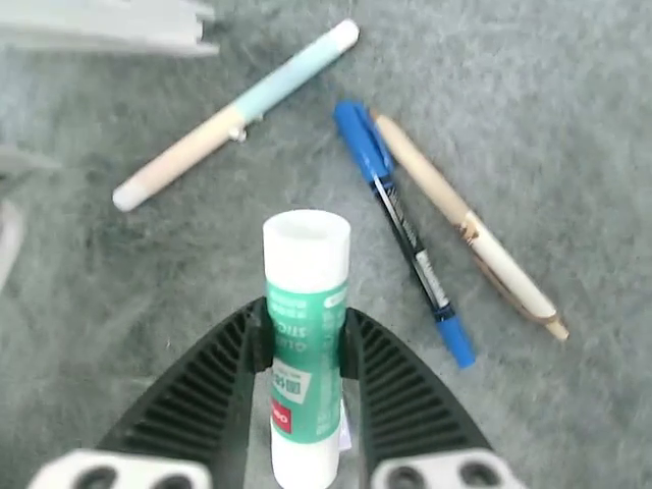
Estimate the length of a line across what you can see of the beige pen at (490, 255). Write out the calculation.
Actual size ≈ 14.3 cm
Edge pixels: (376, 122), (562, 339)
Size in the image = √((562 - 376)² + (339 - 122)²) = 286 px
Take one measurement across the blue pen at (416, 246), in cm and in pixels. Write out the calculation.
Actual size ≈ 14.5 cm
Edge pixels: (344, 101), (474, 362)
Size in the image = √((474 - 344)² + (362 - 101)²) = 292 px
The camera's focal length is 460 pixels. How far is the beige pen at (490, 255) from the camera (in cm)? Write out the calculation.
Distance = focal length × actual size / size in the image = 460 × 14.3 / 286 = 23.0 cm
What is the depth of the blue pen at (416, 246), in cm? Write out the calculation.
Distance = focal length × actual size / size in the image = 460 × 14.5 / 292 = 22.8 cm
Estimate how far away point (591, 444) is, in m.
0.229
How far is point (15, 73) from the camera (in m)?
0.237
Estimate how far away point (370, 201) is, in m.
0.234
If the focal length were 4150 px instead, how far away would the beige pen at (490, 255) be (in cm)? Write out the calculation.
Distance = focal length × actual size / size in the image = 4150 × 14.3 / 286 = 207.5 cm
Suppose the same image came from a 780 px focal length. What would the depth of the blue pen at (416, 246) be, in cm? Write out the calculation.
Distance = focal length × actual size / size in the image = 780 × 14.5 / 292 = 38.7 cm
